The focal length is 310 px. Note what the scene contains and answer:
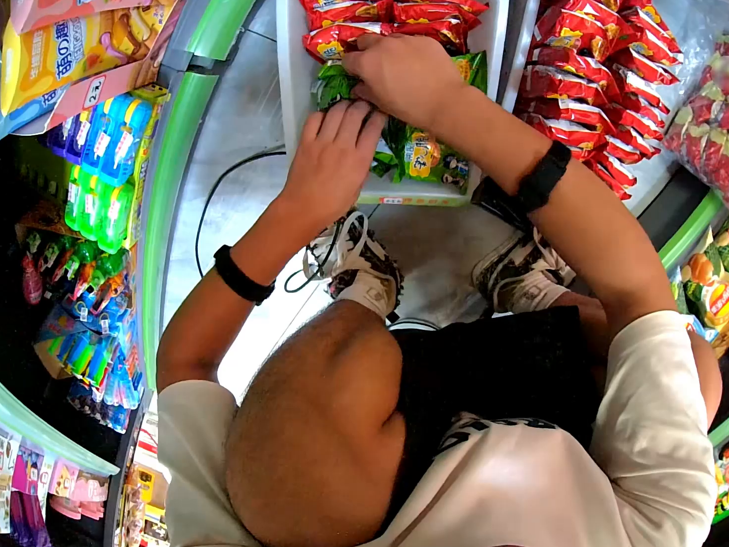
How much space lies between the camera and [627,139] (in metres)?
0.238

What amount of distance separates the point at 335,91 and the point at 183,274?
51.0cm

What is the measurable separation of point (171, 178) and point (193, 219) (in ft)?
0.751

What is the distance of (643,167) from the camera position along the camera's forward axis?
401mm

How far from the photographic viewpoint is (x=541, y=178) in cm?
21.0

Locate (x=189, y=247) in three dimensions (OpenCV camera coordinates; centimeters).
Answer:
(-35.9, -5.2, 55.3)

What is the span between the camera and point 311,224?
328 mm

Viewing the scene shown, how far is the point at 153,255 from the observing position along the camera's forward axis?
37.4 cm

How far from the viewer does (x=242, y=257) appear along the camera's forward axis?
31.8cm

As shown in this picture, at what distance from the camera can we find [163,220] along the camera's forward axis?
1.132 ft

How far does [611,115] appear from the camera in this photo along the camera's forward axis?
0.231m

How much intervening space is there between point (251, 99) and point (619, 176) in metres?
0.533

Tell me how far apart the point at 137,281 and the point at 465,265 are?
591 mm

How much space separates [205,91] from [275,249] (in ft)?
0.627

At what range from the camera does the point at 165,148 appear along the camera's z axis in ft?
0.864

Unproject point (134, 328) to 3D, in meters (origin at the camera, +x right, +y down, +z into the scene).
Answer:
(-0.438, 0.107, 0.455)

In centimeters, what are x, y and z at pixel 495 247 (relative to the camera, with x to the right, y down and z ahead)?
(25.4, -5.0, 55.4)

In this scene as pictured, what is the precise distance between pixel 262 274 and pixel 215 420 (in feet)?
0.549
